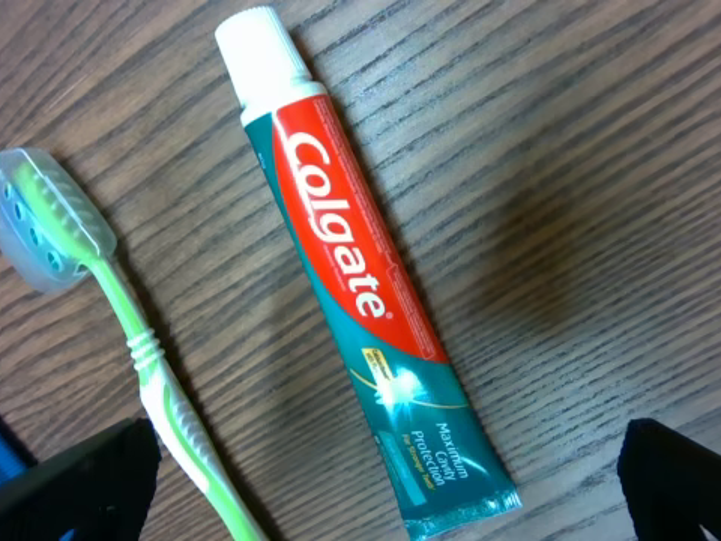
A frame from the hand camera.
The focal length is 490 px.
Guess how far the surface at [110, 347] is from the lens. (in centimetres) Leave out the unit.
15.5
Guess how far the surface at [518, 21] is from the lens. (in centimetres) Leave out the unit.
11.4
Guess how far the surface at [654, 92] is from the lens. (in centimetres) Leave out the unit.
11.2
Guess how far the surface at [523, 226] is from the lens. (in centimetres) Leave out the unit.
12.4
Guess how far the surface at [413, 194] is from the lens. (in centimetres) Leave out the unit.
12.8
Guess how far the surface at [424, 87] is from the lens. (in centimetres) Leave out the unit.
12.1
